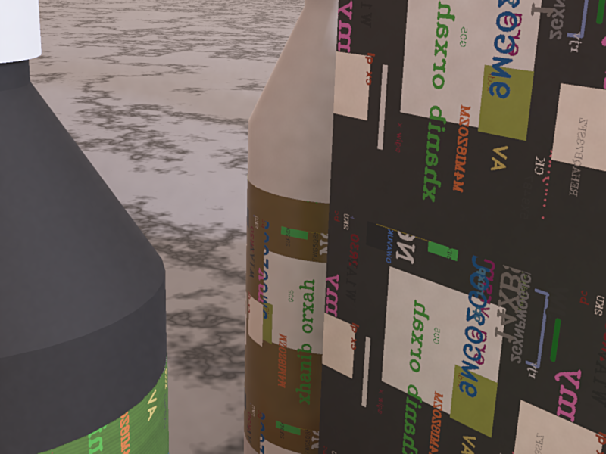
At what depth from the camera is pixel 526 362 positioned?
179mm

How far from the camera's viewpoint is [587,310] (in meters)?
0.166

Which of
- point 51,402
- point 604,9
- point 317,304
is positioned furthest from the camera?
point 317,304

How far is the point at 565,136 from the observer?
163mm

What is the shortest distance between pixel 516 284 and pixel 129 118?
0.761 metres

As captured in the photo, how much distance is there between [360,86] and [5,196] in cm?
9.9

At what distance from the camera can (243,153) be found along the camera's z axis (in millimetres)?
755

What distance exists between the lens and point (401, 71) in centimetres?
18.9

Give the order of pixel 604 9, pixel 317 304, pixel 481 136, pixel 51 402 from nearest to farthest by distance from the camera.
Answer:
pixel 51 402 → pixel 604 9 → pixel 481 136 → pixel 317 304

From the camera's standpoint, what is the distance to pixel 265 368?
0.263 m

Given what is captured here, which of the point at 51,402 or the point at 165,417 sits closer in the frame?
the point at 51,402

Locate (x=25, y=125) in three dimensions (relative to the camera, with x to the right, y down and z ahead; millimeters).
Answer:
(-43, -16, 130)

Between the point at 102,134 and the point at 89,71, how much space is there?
448mm

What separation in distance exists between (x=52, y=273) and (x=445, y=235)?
0.094 m

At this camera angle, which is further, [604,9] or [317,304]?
[317,304]

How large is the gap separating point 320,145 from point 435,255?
5.6cm

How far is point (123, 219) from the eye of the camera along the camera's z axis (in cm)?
14.3

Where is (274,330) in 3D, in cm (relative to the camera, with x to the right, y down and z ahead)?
(-0.9, 3.1, 25.6)

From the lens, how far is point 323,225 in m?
0.239

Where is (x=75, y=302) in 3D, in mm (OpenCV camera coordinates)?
(-34, 11, 125)

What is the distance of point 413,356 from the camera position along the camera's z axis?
0.665 ft
